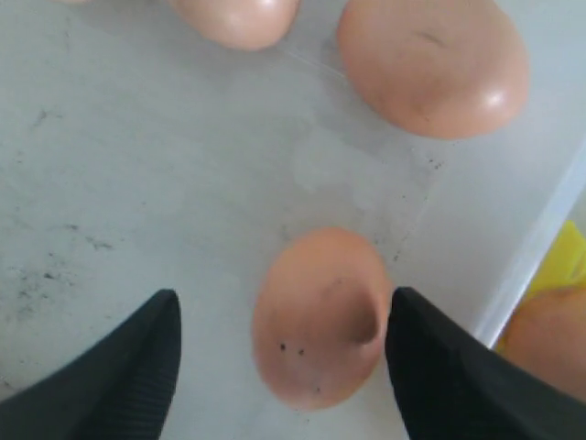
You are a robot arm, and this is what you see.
Estimate the vertical offset, in the gripper frame, from the end-effector axis to the lone egg. 0.4 centimeters up.
How far left or right of the fingertips is the lone egg? 0.7 centimeters to the right.
i need the depth for the lone egg Roughly 11.5 centimeters.
